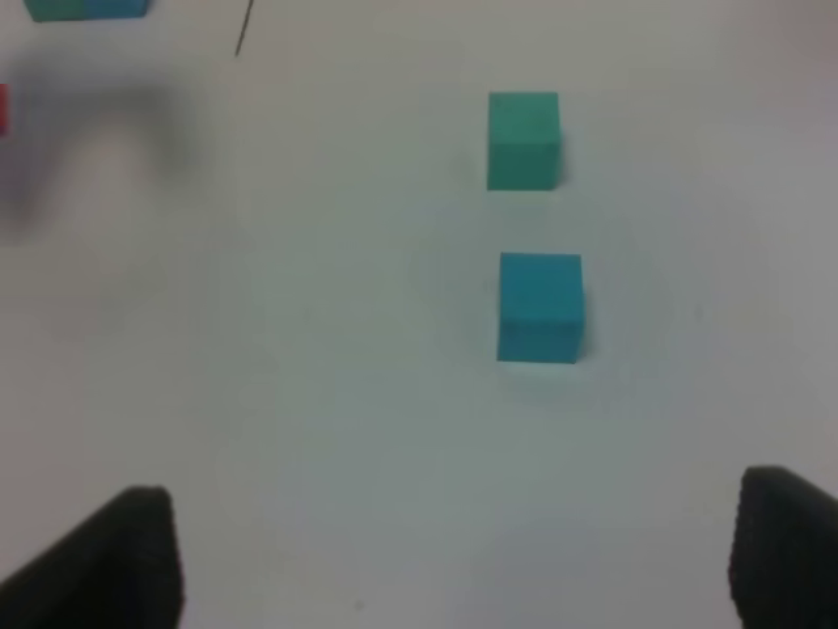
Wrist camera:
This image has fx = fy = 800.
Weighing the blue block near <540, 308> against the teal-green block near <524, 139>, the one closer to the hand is the blue block.
